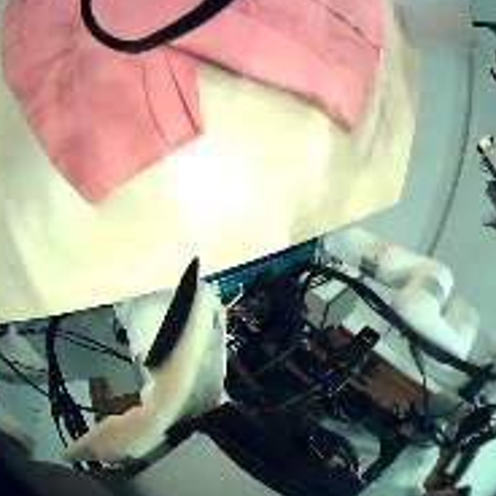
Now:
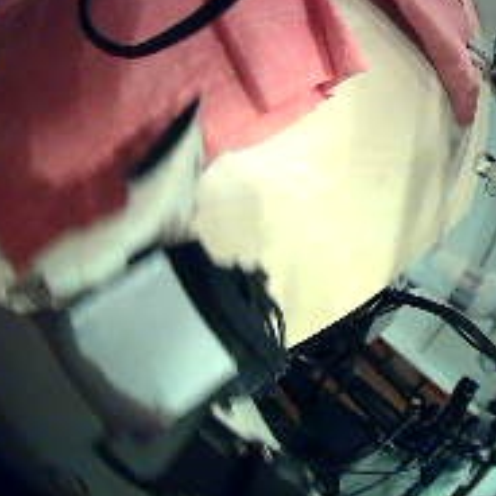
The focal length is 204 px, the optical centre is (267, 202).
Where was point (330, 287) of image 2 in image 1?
[226, 231]
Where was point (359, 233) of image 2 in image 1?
[240, 199]
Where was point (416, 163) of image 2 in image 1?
[285, 160]
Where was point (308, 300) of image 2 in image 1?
[212, 237]
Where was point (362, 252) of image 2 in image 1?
[247, 212]
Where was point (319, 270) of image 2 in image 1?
[215, 218]
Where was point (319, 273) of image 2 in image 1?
[215, 219]
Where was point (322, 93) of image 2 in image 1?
[196, 134]
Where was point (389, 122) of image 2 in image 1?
[250, 139]
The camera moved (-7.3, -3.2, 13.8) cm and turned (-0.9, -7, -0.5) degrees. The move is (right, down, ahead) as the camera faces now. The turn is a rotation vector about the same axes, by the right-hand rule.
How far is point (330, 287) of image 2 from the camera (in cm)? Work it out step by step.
Same point in image 1: (226, 231)
Lens distortion: too large to triangulate
Estimated depth ≈ 15.4 cm
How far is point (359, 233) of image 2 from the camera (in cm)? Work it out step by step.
Same point in image 1: (240, 199)
Lens distortion: too large to triangulate
Estimated depth ≈ 14.6 cm
